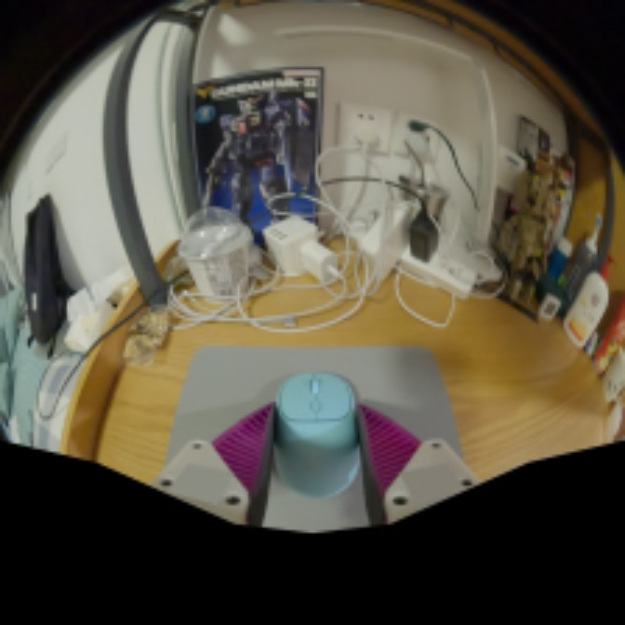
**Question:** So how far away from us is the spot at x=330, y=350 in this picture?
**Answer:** The spot at x=330, y=350 lies at roughly 0.253 m from the camera.

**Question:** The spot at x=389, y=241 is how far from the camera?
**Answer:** The distance from the camera to the spot at x=389, y=241 is 0.291 m.

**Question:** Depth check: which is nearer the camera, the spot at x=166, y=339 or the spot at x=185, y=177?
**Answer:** The spot at x=166, y=339 and the spot at x=185, y=177 differ in depth, and the closer of them is the spot at x=166, y=339.

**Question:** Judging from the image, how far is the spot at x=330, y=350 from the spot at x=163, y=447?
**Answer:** Measured in 3D, the distance from the spot at x=330, y=350 to the spot at x=163, y=447 is 0.198 m.

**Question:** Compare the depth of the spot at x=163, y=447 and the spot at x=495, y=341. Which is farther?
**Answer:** Checking the spot at x=163, y=447 against the spot at x=495, y=341, the farther from the camera turns out to be the spot at x=495, y=341.

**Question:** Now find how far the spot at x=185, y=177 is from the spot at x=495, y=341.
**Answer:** Straight-line distance, the spot at x=495, y=341 to the spot at x=185, y=177: 0.516 m.

